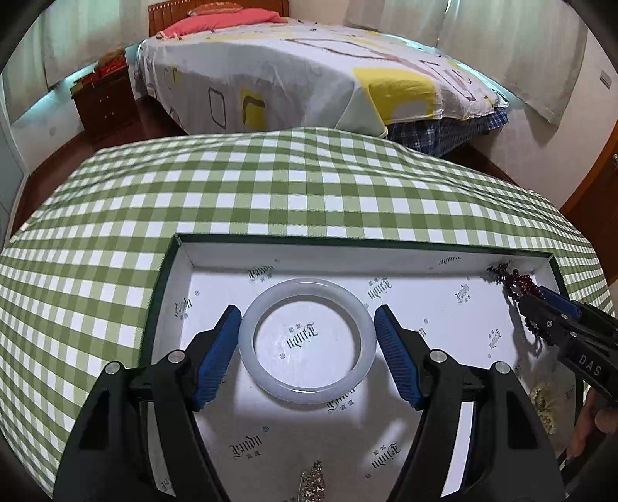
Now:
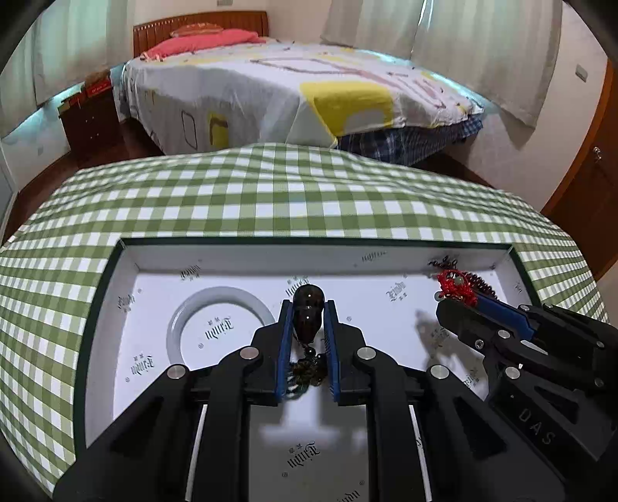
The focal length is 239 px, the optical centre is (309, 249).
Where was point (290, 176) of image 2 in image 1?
[350, 166]
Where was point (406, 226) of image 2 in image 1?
[466, 228]
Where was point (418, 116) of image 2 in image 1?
[454, 108]
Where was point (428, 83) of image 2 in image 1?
[457, 73]
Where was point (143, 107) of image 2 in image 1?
[162, 85]
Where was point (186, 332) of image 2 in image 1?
[261, 339]
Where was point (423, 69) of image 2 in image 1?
[449, 58]
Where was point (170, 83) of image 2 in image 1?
[195, 60]
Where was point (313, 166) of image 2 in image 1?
[370, 156]
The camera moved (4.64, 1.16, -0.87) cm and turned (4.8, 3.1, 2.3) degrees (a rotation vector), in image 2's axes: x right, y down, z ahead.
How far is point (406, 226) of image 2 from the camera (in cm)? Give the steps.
Same point in image 1: (466, 228)
Lens distortion: too large to triangulate
Depth by eye ≈ 20.1 cm
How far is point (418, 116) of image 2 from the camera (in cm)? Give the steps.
Same point in image 1: (454, 108)
Lens distortion: too large to triangulate
Depth by eye ≈ 49.1 cm
